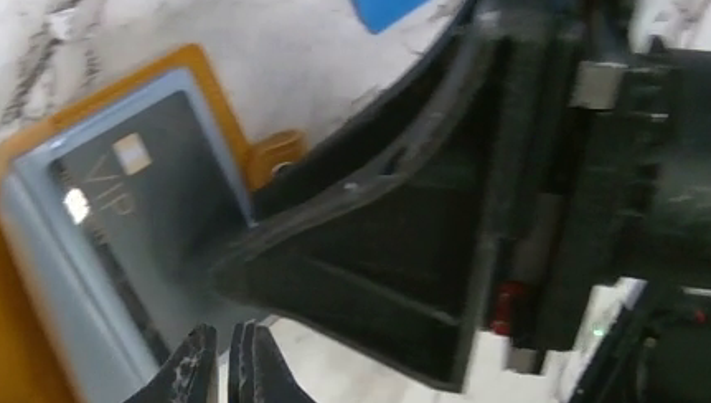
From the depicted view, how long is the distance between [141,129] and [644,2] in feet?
0.47

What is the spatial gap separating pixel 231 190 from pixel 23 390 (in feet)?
0.31

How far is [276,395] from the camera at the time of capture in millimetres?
99

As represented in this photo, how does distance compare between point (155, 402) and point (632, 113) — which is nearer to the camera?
point (155, 402)

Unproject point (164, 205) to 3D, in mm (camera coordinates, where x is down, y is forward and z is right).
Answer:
(1, 225, -62)

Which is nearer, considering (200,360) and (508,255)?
(200,360)

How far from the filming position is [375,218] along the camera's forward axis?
0.18 metres

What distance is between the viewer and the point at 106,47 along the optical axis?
0.22 metres

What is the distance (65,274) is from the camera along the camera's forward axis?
20.3 cm

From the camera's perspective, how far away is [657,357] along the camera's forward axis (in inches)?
16.04

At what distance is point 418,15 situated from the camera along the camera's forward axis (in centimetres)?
30.8

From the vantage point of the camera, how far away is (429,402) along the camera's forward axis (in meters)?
0.33

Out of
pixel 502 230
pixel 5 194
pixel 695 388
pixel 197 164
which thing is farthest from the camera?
pixel 695 388

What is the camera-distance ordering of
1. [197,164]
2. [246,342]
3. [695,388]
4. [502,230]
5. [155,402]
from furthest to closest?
[695,388] → [197,164] → [502,230] → [246,342] → [155,402]

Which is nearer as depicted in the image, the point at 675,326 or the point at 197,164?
the point at 197,164

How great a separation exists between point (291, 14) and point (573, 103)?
0.15 m

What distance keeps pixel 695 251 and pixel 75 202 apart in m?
0.16

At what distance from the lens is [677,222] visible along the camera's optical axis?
16.4 centimetres

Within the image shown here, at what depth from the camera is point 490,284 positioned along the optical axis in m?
0.18

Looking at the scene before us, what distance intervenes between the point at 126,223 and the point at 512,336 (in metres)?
0.12

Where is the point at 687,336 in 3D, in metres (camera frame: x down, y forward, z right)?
(0.074, 0.405, 0.177)

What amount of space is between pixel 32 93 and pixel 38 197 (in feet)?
0.11

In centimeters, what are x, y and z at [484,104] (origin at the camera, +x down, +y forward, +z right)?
(-2.0, 15.5, 2.6)
